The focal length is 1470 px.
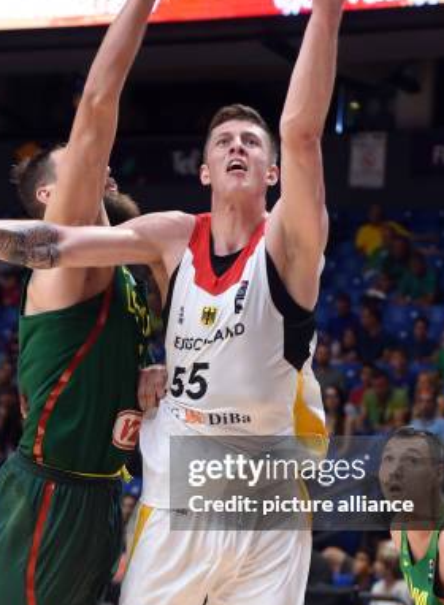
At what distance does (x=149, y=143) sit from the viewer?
18.7m

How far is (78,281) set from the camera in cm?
481

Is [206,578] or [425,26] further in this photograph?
[425,26]

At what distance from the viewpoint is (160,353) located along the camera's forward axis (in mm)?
14522

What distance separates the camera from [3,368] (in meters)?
15.7

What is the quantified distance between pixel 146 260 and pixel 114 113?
1.59ft

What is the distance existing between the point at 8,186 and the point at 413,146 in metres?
5.38

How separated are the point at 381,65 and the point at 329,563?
8144 millimetres

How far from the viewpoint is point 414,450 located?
5366 millimetres

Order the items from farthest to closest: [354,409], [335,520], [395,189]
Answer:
[395,189] → [354,409] → [335,520]

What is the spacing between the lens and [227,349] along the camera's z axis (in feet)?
15.2

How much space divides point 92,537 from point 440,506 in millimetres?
1303

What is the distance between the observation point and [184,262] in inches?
189

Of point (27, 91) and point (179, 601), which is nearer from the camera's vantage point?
point (179, 601)

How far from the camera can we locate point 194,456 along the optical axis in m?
4.70

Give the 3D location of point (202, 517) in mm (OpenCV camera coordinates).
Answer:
(-63, 687, 4683)

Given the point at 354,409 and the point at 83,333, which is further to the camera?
the point at 354,409

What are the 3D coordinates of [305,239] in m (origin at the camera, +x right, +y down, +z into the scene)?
(0.26, -0.19, 4.50)

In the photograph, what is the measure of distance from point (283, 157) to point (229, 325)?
22.4 inches

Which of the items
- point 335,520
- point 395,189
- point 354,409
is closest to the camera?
point 335,520

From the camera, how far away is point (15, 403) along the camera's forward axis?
14.3 m

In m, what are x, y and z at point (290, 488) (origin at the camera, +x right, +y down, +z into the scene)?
(0.22, 0.60, 4.71)

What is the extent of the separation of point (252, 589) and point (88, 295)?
3.61 ft
